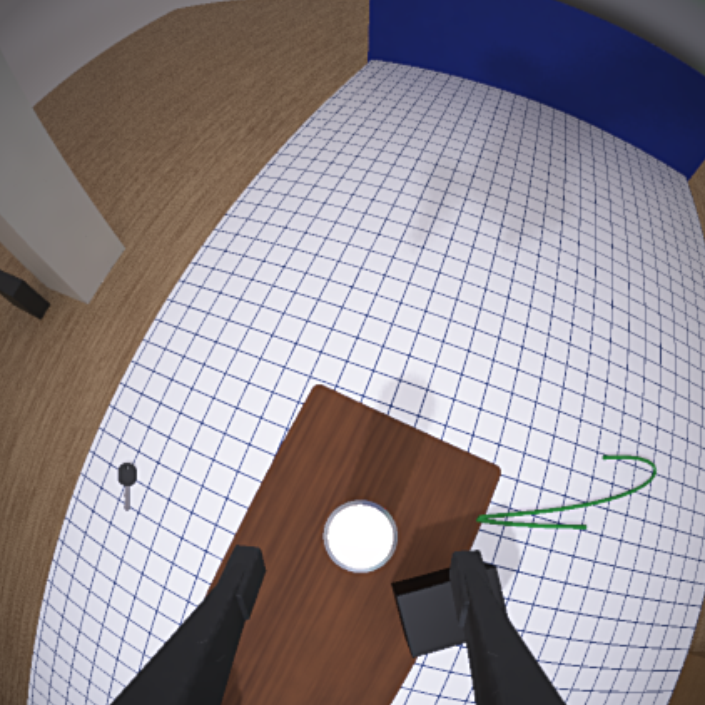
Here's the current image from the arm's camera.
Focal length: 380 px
**the box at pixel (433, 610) relative to the jaws, all three axes please
[A] right: 5.5 cm, down: 17.7 cm, forward: 12.1 cm
[B] right: 5.5 cm, up: 17.7 cm, forward: 12.1 cm
[C] left: 5.5 cm, up: 17.7 cm, forward: 12.1 cm
[D] left: 5.5 cm, down: 17.7 cm, forward: 12.1 cm**
[A]

**Tell me whether the key sits left of the fingers.
[A] Yes
[B] No**
[A]

**What distance lies between the spot at pixel (248, 505) and the tips of the gripper?
[A] 13.7 cm
[B] 29.5 cm**
[B]

**Is the gripper going to be short of the key even after moving 50 cm in the direction it points?
[A] Yes
[B] No**
[B]

**Along the gripper's axis, how far is the can ahead of the jaws?
[A] 23.5 cm
[B] 10.9 cm
[C] 16.0 cm**
[B]

**Which side of the fingers is the spot at pixel (263, 360) on, and how far over?
[A] left: 13.3 cm
[B] right: 13.3 cm**
[A]

**How much farther forward along the gripper's axis is the spot at pixel (263, 360) than the fingertips?
[A] 19.0 cm
[B] 32.5 cm**
[B]

